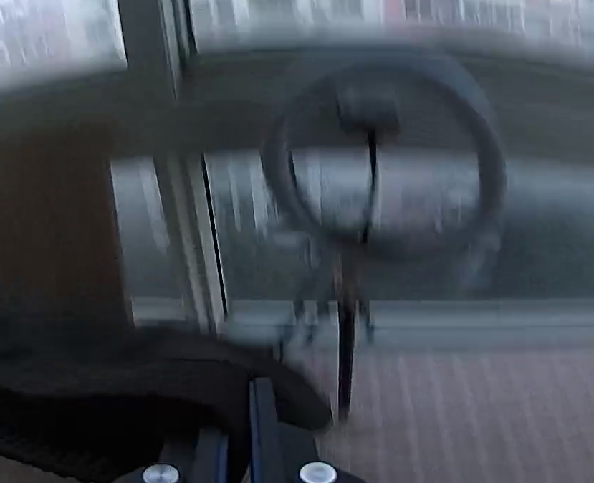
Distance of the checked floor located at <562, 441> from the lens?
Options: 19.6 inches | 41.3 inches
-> 19.6 inches
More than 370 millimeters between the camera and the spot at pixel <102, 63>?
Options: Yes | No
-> Yes
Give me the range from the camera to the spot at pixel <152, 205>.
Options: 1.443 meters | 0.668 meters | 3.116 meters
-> 0.668 meters
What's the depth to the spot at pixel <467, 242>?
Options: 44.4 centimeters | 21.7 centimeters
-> 44.4 centimeters
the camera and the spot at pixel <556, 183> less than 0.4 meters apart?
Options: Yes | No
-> No
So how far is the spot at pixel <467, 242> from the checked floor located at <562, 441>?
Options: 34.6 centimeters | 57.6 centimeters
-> 34.6 centimeters
